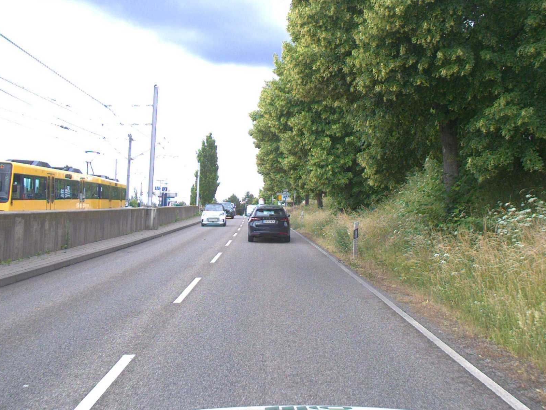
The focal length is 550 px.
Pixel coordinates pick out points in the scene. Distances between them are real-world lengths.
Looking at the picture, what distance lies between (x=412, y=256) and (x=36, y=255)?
9.16 m

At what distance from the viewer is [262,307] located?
8.37 m

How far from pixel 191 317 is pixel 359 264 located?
716 cm

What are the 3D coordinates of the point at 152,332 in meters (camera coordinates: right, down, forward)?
(-1.45, 1.46, 6.65)

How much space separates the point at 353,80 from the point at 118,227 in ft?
42.5

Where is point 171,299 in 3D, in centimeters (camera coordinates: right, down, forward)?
(-166, 147, 901)

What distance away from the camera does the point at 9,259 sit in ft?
40.5

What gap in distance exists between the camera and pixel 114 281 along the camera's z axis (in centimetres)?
1125

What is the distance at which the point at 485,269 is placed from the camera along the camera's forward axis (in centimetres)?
827

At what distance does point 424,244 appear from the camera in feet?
38.8

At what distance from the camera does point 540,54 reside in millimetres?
9667

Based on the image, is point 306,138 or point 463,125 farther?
point 306,138

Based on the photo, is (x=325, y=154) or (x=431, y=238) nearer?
(x=431, y=238)

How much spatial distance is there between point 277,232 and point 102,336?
15.3 meters

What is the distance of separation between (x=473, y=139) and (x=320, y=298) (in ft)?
17.0

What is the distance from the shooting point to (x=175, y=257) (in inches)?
637

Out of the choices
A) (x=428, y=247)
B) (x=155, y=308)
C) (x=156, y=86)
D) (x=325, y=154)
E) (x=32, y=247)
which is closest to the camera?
(x=155, y=308)

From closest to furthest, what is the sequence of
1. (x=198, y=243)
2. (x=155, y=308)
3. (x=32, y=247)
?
(x=155, y=308)
(x=32, y=247)
(x=198, y=243)

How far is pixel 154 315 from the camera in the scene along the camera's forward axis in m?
7.80

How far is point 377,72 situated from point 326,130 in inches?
579

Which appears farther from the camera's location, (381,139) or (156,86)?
(156,86)

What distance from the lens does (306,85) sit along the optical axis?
41.0 ft

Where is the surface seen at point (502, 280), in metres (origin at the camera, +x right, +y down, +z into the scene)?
(3.27, 1.02, 7.79)
